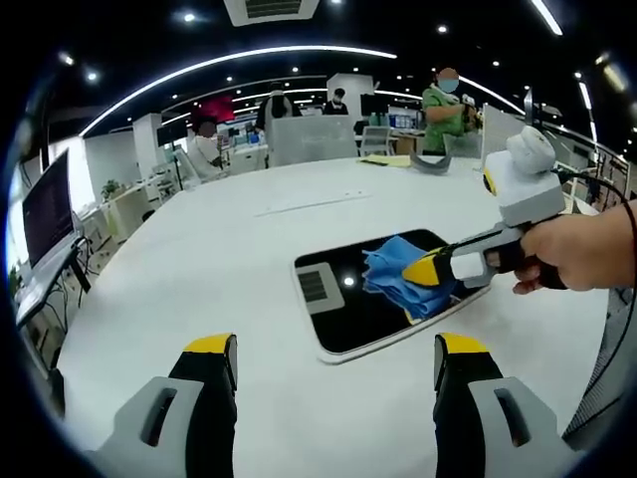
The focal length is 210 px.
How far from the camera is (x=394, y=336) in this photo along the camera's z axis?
0.180m

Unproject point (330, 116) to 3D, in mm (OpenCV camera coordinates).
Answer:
(10, -712, 1022)

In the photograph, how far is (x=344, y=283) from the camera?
0.249 m

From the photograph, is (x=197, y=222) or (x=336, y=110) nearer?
(x=197, y=222)

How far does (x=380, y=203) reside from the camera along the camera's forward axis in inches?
18.61

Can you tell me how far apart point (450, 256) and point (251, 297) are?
0.226m

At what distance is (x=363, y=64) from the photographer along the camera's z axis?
417.0cm

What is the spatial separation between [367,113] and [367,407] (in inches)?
177.19

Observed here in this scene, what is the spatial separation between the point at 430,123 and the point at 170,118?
681.0 cm

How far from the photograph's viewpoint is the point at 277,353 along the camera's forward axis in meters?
0.176

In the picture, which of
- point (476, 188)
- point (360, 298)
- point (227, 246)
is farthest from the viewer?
point (476, 188)

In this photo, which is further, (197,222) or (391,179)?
(391,179)

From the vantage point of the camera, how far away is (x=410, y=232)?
33.9 cm

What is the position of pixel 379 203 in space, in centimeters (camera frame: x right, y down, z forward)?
(11.7, -9.3, 47.3)

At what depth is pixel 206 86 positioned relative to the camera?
3571 mm

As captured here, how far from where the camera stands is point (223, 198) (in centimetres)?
63.0

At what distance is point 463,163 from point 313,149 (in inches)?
34.93

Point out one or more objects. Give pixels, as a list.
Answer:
- mirror (343, 314)
